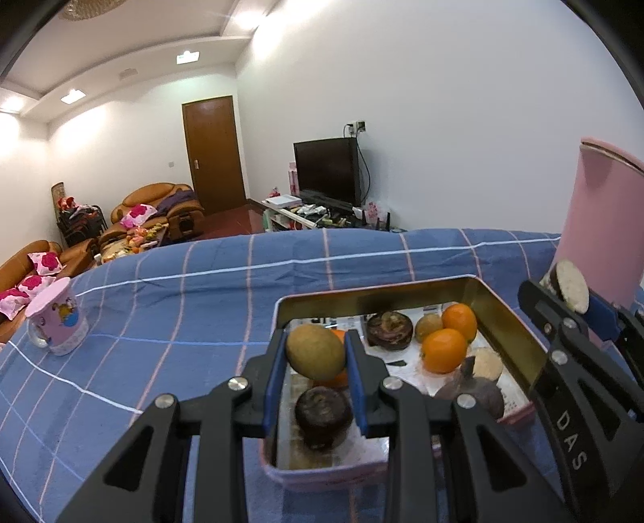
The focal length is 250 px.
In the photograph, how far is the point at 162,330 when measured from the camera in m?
0.248

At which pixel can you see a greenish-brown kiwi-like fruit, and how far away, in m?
[315, 352], 0.103 m

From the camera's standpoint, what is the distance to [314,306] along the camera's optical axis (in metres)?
0.225

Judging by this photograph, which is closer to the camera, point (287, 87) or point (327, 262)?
point (327, 262)

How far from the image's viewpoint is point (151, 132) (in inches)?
112.57

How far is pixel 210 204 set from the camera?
392.5 centimetres

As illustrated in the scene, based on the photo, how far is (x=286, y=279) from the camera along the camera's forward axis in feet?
0.874

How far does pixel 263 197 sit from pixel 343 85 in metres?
2.442

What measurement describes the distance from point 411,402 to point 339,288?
19.7cm

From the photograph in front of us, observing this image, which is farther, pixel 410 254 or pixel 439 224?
pixel 439 224

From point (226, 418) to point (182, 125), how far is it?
4509mm

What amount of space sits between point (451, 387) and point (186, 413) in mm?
138

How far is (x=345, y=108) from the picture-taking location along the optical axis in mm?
1443

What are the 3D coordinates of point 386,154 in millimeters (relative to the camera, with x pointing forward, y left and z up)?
(1308, -430, 725)

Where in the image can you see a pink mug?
(56,322)

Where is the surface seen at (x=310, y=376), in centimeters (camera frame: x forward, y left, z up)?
(10.3, 0.2, -4.5)

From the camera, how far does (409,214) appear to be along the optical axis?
4.344ft

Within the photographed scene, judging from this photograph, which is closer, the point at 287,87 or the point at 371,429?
the point at 371,429

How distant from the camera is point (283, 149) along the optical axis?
8.128 ft

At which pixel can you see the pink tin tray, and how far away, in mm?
[374, 296], 225 mm
